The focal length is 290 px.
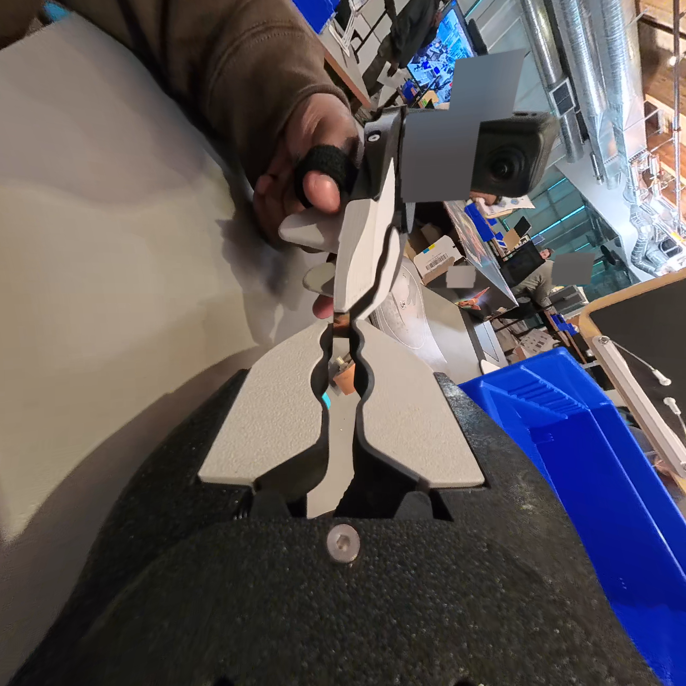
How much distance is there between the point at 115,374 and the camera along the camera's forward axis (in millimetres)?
121

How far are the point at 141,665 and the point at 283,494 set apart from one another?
1.36 inches

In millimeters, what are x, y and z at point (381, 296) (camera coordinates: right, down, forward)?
(23, -28, 170)

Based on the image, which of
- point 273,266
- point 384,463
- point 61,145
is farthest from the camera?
point 273,266

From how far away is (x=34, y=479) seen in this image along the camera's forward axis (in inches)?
3.65

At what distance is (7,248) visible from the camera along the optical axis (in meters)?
0.115

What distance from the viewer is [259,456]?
0.223ft

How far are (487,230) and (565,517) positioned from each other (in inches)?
108.14

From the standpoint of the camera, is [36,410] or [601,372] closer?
[36,410]

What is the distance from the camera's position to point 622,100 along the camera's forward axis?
397.6 cm

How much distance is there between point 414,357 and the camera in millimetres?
103

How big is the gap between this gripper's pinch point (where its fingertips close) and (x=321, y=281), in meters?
0.060

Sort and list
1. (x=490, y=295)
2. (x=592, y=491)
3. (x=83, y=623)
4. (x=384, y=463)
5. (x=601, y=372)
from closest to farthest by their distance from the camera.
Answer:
(x=83, y=623) → (x=384, y=463) → (x=592, y=491) → (x=490, y=295) → (x=601, y=372)

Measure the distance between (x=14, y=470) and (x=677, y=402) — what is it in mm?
653

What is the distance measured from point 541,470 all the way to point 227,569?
1.446 ft

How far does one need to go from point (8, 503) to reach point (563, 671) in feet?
0.457

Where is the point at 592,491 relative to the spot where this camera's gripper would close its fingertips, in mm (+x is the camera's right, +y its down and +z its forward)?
(302, 187, 203)

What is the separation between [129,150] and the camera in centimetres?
17.8

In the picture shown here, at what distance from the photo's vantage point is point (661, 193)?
4626 millimetres

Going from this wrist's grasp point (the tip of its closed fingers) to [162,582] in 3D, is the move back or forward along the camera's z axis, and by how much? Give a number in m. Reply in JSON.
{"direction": "back", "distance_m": 0.100}

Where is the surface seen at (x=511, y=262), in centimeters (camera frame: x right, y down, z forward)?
(211.3, -101.5, 360.9)

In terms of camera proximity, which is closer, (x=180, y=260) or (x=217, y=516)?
(x=217, y=516)

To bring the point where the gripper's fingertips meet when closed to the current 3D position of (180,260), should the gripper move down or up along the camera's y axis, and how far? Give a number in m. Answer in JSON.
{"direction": "up", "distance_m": 0.040}

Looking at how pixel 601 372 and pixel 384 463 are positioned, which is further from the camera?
pixel 601 372

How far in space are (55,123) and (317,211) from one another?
0.145 meters

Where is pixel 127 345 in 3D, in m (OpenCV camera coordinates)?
(-0.097, 0.001, 0.129)

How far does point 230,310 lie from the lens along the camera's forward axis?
0.178 metres
